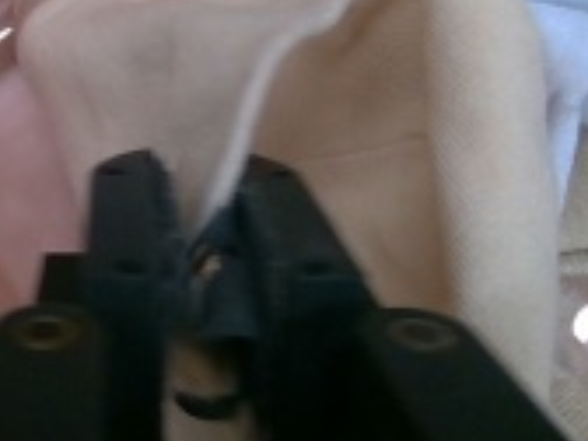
between the point at column 442, row 201 and the point at column 127, row 376 which is further from camera
(A) the point at column 127, row 376
(B) the point at column 442, row 201
B
Tell me if the point at column 463, row 337 is nearer to the camera than 0.04 meters.
(A) Yes
(B) No
B
The point at column 516, row 5: less than 0.2 meters from camera?
(A) Yes
(B) No
A
Could you estimate how far the point at column 575, row 295 is from the camera?
(A) 0.042 meters
(B) 0.021 meters
(C) 0.083 meters
(D) 0.164 meters
D
The point at column 575, row 33 is how far from the camera?
(A) 0.288 meters
(B) 0.621 meters
(C) 0.133 meters
(D) 1.339 meters
C
Calculate the distance from the point at column 575, row 295 to the point at column 516, row 5.
(A) 0.067 meters
(B) 0.128 meters
A
